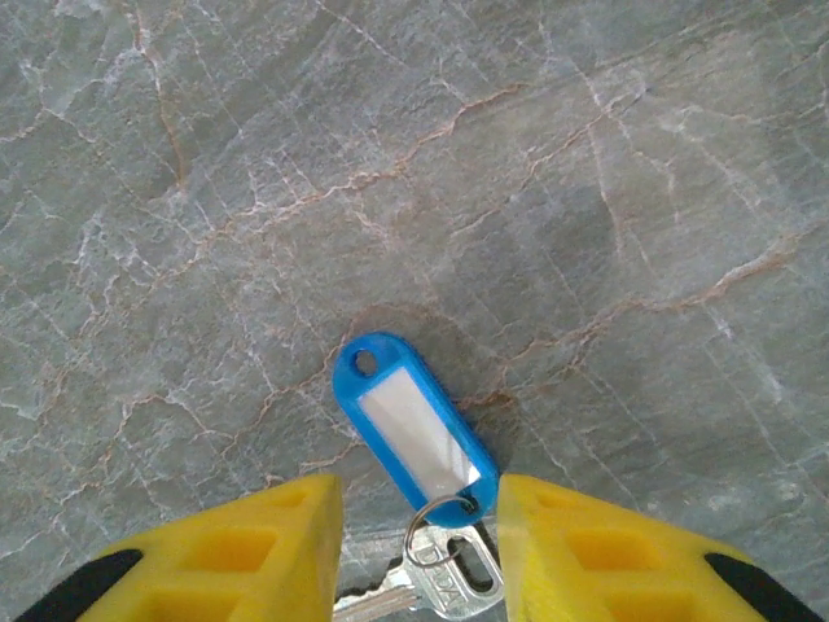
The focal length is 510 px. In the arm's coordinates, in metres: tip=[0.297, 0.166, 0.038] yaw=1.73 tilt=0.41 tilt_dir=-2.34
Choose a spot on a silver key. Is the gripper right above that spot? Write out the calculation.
Silver key: at (438, 588)
Going straight down, the gripper lands at: (446, 450)
Error right in the picture ≈ -0.002 m
Error up in the picture ≈ -0.035 m
Picture right, in the arm's axes = (cos(yaw), sin(yaw)) = (cos(1.73), sin(1.73)) = (-0.159, 0.987)
Picture up, in the arm's axes = (-sin(yaw), cos(yaw)) = (-0.987, -0.159)
Move = error right * picture right + error up * picture up = -0.002 * (-0.159, 0.987) + (-0.035) * (-0.987, -0.159) = (0.035, 0.004) m
Goal = tip + move = (0.297, 0.166) + (0.035, 0.004) = (0.332, 0.170) m
Distance to move = sqrt(0.035^2 + 0.004^2) = 0.035 m
Lined up (within 0.02 m)? 0.035 >= 0.02, so no
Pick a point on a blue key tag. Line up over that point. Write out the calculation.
Blue key tag: at (386, 391)
Going straight down, the gripper lands at: (446, 450)
Error right in the picture ≈ -0.014 m
Error up in the picture ≈ 0.013 m
Picture right, in the arm's axes = (cos(yaw), sin(yaw)) = (cos(1.73), sin(1.73)) = (-0.159, 0.987)
Picture up, in the arm's axes = (-sin(yaw), cos(yaw)) = (-0.987, -0.159)
Move = error right * picture right + error up * picture up = -0.014 * (-0.159, 0.987) + 0.013 * (-0.987, -0.159) = (-0.011, -0.016) m
Goal = tip + move = (0.297, 0.166) + (-0.011, -0.016) = (0.286, 0.150) m
Distance to move = sqrt((-0.011)^2 + (-0.016)^2) = 0.019 m
Lined up before the move (within 0.02 m)? 0.019 < 0.02, so yes
